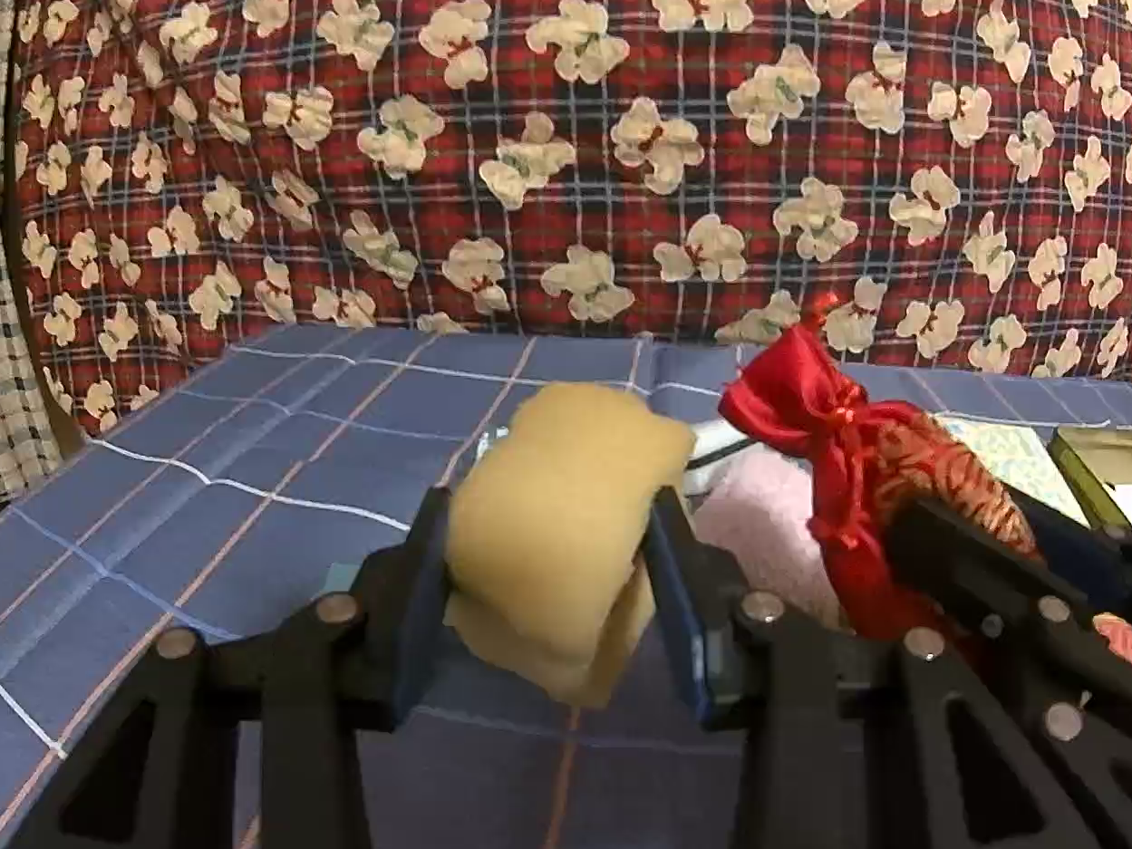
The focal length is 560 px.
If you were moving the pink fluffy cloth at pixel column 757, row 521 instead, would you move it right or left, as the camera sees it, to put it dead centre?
left

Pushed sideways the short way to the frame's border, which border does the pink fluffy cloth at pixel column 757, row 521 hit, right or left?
right

